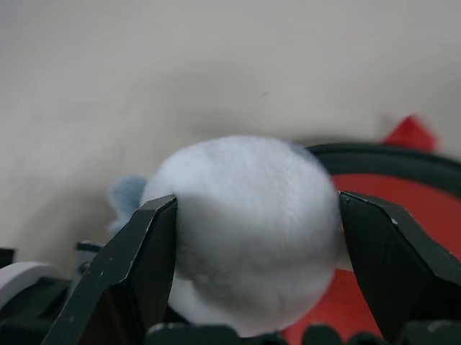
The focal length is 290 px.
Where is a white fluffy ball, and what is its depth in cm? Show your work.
Location: (248, 222)
Endpoints: (189, 146), (285, 327)
Size in pixels = √((285 − 189)² + (327 − 146)²) = 205 px
Physical size ≈ 6.5 cm
Depth = focal length × physical size ÷ size in pixels = 290 × 6.5 ÷ 205 = 9.2 cm
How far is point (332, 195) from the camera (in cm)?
9.5
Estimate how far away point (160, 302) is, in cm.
7.4
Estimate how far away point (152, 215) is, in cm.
7.5
